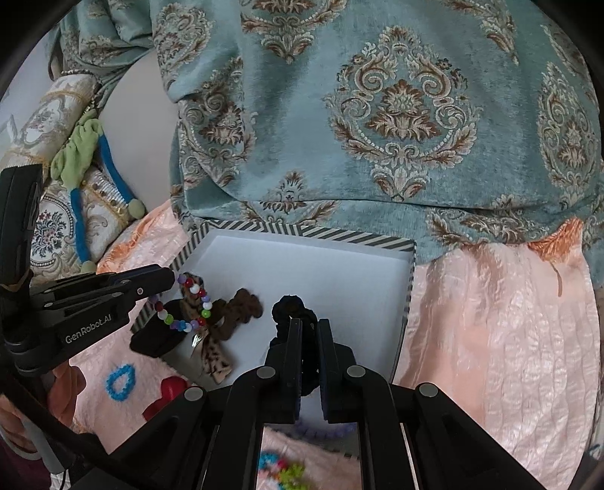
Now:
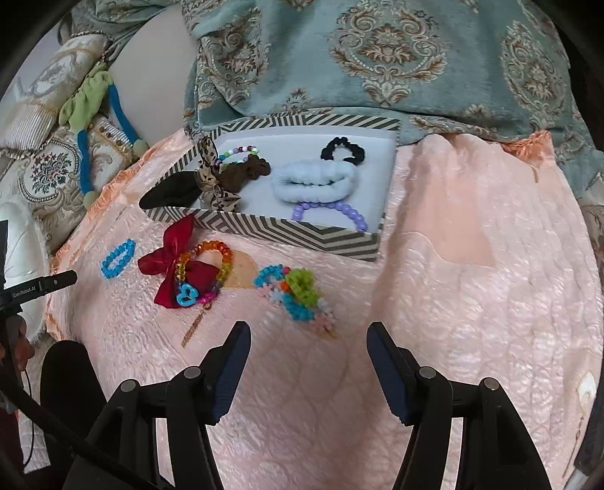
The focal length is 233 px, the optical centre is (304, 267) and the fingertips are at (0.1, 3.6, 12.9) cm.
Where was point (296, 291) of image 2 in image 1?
[289, 482]
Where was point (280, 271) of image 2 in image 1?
[275, 461]
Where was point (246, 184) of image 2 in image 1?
[236, 329]
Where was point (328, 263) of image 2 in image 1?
[320, 455]
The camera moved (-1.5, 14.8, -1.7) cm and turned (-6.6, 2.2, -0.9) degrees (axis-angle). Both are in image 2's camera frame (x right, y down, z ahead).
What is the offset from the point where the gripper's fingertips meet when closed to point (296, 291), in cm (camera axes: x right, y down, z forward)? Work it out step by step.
Same point in image 1: (289, 482)
Lens distortion: too large to triangulate
Estimated depth ≈ 16.2 cm
Right of the camera = (x − centre x) × depth / focal length = (296 − 304) × 16.2 / 233 = -0.6 cm
Down from the camera = (y − centre y) × depth / focal length = (291 − 267) × 16.2 / 233 = 1.7 cm
From the fingertips = (right, down, depth) − fingertips = (-0.6, 1.7, 16.2) − (0.1, 3.6, 12.9) = (-0.7, -1.9, 3.3) cm
Would closing now pinch that exact spot? no
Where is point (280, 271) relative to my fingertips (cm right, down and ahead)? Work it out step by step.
Same point in image 1: (275, 461)
Lens distortion: too large to triangulate
Estimated depth ≈ 18.8 cm
Right of the camera = (x − centre x) × depth / focal length = (280 − 304) × 18.8 / 233 = -1.9 cm
Down from the camera = (y − centre y) × depth / focal length = (271 − 267) × 18.8 / 233 = 0.3 cm
From the fingertips = (right, down, depth) − fingertips = (-1.9, 0.3, 18.8) − (0.1, 3.6, 12.9) = (-2.0, -3.3, 5.9) cm
Would closing now pinch that exact spot? no
